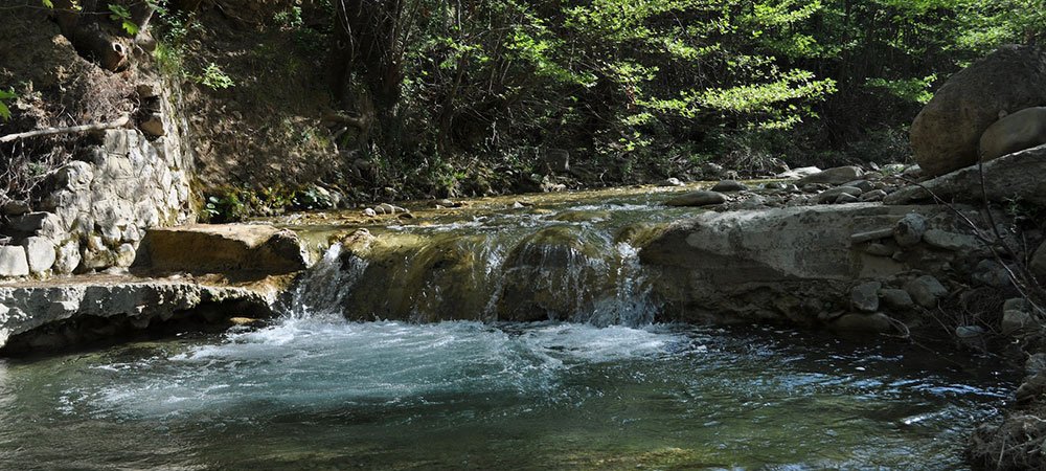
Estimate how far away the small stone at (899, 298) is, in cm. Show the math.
Endpoints: (881, 298), (912, 298)
True size ≈ 24.1 cm
Size in the image = 912 − 881 = 31 px
Focal length ≈ 730 px
Depth = focal length × true size / size in the image = 730 × 24.1 / 31 = 567.5 cm
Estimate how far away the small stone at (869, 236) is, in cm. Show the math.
Endpoints: (849, 240), (893, 231)
True size ≈ 36.5 cm
Size in the image = √((893 − 849)² + (240 − 231)²) = 45 px
Depth = focal length × true size / size in the image = 730 × 36.5 / 45 = 592.1 cm
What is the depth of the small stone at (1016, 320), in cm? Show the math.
Endpoints: (1000, 322), (1037, 322)
True size ≈ 23.8 cm
Size in the image = 1037 − 1000 = 37 px
Depth = focal length × true size / size in the image = 730 × 23.8 / 37 = 469.6 cm
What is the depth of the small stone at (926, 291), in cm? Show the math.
Endpoints: (909, 278), (936, 305)
True size ≈ 28.9 cm
Size in the image = √((936 − 909)² + (305 − 278)²) = 38 px
Depth = focal length × true size / size in the image = 730 × 28.9 / 38 = 555.2 cm
